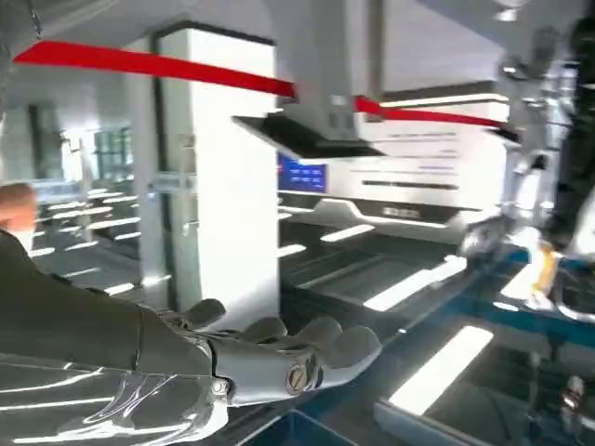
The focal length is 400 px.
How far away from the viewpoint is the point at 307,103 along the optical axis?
1213 millimetres

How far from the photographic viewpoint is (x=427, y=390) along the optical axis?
2.582 metres

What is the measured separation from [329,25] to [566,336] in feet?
11.219

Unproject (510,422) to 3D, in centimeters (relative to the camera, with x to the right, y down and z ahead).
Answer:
(137.3, 129.1, 267.3)

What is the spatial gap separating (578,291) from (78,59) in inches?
75.06

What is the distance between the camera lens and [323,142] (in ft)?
3.860

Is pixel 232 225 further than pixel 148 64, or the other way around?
pixel 232 225

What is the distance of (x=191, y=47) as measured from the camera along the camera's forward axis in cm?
314.2

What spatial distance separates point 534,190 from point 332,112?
902mm

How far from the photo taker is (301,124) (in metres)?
1.237

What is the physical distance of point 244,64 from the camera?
3561 millimetres

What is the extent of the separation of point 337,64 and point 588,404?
1.723 m

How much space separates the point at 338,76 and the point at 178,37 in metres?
2.451

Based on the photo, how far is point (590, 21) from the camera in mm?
1500

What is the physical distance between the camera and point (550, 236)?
162.6cm

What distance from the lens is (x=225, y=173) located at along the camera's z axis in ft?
11.139

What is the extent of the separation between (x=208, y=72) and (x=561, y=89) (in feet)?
4.388

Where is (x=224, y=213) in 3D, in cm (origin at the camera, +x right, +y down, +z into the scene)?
(-63.6, -8.4, 345.0)

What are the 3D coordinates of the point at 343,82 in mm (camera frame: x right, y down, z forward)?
(140, -436, 1260)
